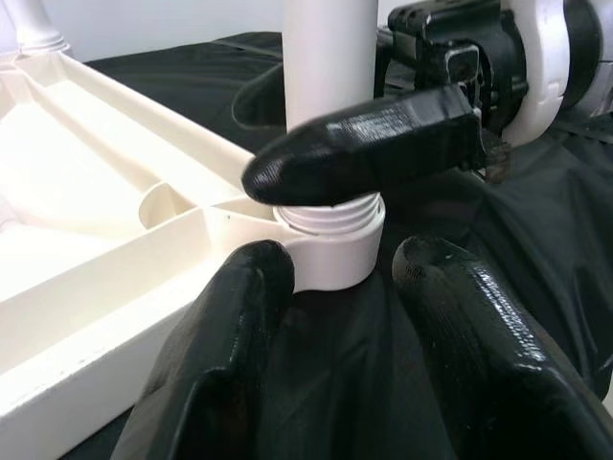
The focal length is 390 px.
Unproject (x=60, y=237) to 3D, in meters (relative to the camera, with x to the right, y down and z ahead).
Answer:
(-0.125, 0.005, 0.195)

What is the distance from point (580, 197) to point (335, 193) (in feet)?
0.609

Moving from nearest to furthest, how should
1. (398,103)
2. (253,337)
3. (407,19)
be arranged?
(253,337) < (398,103) < (407,19)

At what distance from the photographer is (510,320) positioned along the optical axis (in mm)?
60

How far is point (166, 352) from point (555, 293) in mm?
161

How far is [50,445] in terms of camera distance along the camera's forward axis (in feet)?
0.332

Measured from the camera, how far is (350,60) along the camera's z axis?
0.109 meters

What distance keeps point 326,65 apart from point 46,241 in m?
0.168

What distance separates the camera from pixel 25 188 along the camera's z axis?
0.754 feet

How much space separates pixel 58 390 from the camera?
0.311ft

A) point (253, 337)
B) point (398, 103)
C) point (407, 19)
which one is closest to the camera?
point (253, 337)

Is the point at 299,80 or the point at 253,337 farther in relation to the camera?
the point at 299,80

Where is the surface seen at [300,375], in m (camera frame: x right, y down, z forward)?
(-0.003, 0.055, 0.145)

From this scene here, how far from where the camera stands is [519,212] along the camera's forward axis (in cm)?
20.3

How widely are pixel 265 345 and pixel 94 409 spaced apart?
68 mm

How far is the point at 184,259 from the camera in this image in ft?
0.467

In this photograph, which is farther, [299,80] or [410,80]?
[410,80]

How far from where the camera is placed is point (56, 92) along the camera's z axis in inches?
13.57

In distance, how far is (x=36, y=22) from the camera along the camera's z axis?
38.5 cm

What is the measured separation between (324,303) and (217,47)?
0.495m

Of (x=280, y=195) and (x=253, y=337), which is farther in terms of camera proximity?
(x=280, y=195)

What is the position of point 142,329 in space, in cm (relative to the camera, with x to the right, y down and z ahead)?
(-4.5, 2.8, 10.5)

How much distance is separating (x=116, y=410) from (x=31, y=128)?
0.275m
